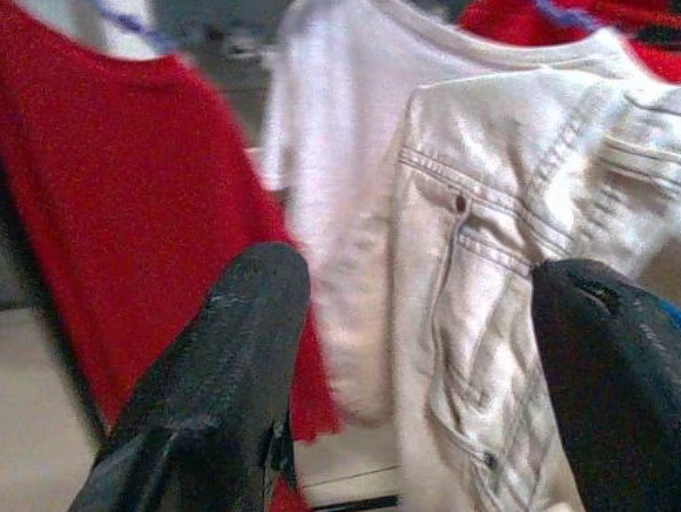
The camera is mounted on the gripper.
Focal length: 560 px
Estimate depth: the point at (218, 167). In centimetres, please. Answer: 34.2 cm.
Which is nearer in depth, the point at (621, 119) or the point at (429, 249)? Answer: The point at (621, 119).
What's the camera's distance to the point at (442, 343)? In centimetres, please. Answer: 34.4 cm.
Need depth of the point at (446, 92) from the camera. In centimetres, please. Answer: 34.6 cm.
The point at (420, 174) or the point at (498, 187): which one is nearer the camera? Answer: The point at (498, 187).
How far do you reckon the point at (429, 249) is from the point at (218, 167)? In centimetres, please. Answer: 14.2 cm.
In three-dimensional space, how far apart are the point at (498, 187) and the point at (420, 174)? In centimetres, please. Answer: 6.8 cm.
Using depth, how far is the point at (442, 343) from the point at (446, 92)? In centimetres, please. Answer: 15.7 cm.
